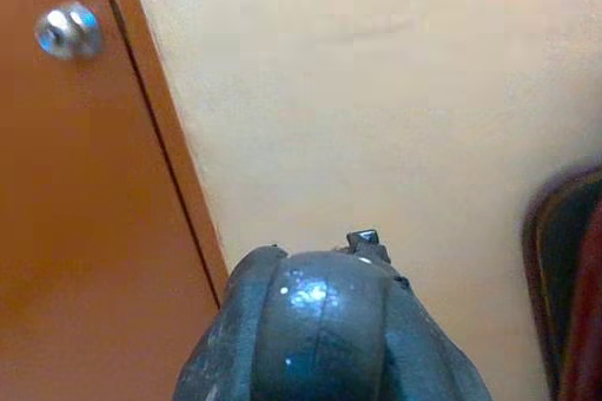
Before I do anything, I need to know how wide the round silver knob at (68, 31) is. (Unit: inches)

2.9 in

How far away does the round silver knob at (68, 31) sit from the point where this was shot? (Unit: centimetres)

55.3 cm

